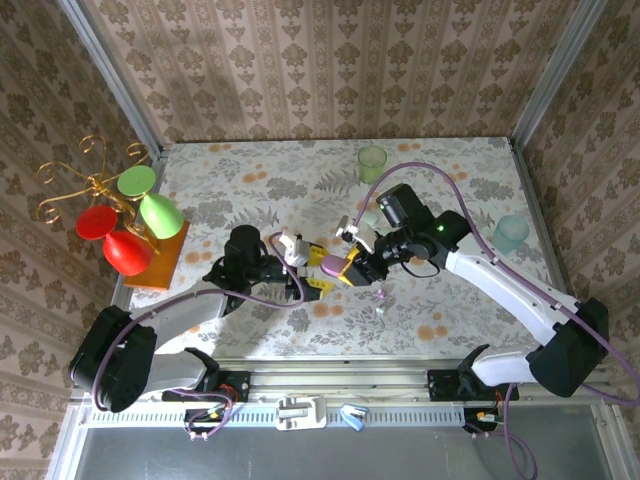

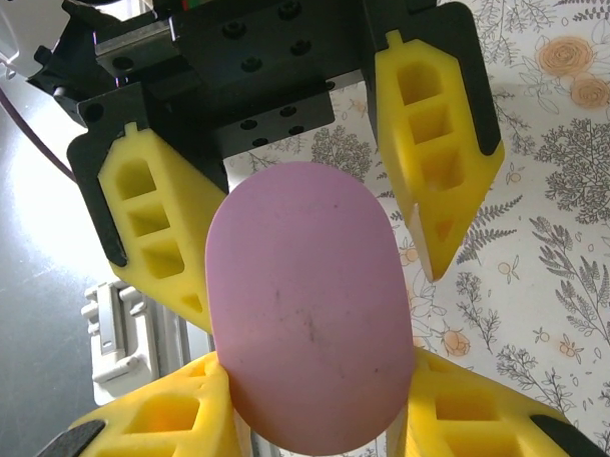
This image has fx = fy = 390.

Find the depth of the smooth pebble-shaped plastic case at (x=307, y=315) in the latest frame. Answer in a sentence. I'd estimate 7.7 cm.
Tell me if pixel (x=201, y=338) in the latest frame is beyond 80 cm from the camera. No.
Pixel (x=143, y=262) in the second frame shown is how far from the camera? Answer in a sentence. I'd say 10.9 cm.
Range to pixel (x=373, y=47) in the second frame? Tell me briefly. Approximately 10.0 cm.
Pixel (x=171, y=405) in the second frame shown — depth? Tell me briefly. Close to 6.9 cm.
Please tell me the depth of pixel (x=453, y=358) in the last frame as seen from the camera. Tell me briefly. Close to 27.7 cm.
